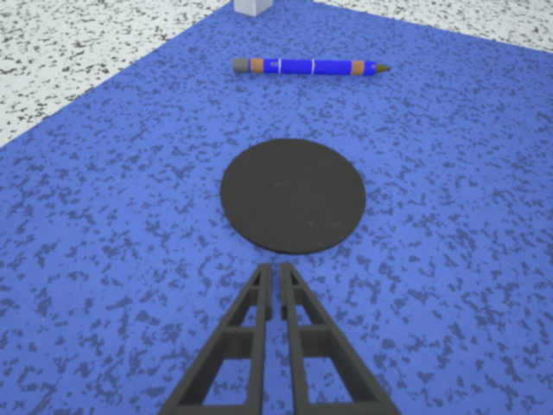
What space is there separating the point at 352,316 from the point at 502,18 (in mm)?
449

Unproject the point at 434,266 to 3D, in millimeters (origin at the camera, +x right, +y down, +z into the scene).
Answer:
(88, 33, 159)

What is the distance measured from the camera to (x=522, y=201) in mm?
188

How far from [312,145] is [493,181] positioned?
0.420ft

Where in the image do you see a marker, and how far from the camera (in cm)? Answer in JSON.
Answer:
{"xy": [307, 67], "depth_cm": 26.2}

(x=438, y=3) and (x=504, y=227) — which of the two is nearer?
(x=504, y=227)

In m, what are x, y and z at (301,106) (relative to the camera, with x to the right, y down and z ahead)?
(0.022, -0.085, 0.242)

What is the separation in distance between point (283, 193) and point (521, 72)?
29.3 cm

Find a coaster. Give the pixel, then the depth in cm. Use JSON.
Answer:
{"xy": [292, 196], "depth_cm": 17.9}

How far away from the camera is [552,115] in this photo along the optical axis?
0.245m

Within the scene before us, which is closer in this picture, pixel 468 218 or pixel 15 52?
pixel 468 218

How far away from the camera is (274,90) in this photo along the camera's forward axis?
255 millimetres

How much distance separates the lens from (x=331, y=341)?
0.091m

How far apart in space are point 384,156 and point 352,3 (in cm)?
29.0

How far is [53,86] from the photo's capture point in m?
0.248

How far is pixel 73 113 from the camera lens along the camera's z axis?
0.227 m

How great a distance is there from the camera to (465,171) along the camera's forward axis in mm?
203

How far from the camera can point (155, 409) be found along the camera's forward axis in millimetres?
117

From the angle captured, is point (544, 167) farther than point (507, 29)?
No
